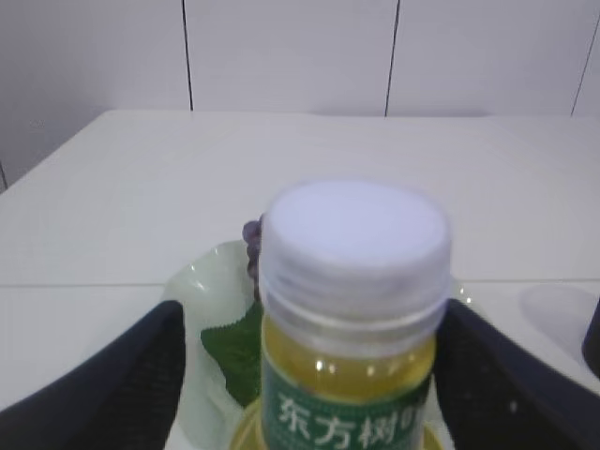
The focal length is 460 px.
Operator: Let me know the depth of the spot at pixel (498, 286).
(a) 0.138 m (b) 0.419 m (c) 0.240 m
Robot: (b) 0.419 m
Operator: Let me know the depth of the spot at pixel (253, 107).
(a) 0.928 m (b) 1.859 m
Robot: (a) 0.928 m
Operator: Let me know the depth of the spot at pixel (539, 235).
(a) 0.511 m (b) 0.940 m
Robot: (a) 0.511 m
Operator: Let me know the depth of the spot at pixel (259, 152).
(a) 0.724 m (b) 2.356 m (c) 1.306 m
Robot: (a) 0.724 m
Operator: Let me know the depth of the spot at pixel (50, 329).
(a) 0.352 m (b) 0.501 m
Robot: (a) 0.352 m
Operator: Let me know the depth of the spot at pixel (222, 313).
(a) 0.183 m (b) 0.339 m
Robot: (b) 0.339 m
